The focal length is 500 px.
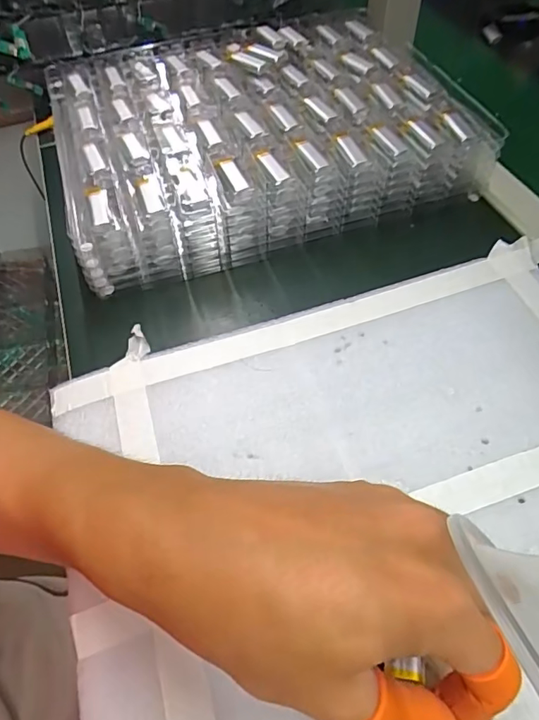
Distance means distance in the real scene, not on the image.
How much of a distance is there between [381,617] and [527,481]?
15.7 cm

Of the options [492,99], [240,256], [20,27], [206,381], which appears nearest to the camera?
[206,381]

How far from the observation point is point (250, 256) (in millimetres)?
385

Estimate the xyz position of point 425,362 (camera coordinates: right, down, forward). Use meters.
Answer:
(0.097, 0.001, 0.313)

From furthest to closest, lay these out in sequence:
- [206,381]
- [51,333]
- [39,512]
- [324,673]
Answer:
[51,333] → [206,381] → [39,512] → [324,673]

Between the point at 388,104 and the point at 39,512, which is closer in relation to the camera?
the point at 39,512

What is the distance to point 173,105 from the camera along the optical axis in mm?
427

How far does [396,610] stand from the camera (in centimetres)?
14.7

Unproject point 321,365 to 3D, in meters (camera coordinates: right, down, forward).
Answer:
(0.032, 0.003, 0.314)

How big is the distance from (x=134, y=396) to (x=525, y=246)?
0.295 m

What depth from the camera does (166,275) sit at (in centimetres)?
37.4

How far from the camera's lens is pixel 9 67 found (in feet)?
1.709

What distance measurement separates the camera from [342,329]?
33.0cm

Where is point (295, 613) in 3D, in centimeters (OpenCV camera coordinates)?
(0.8, 7.4, 14.7)

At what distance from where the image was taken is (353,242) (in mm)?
399

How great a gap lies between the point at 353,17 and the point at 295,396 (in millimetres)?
445

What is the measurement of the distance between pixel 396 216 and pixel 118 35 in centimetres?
37.9

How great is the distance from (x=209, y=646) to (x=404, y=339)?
0.742 ft

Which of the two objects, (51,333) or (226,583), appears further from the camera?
(51,333)

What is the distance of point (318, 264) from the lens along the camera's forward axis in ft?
1.300

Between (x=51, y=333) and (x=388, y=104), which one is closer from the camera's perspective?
(x=388, y=104)

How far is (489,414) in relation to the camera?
0.949 ft

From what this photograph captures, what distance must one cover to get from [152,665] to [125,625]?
2.1cm
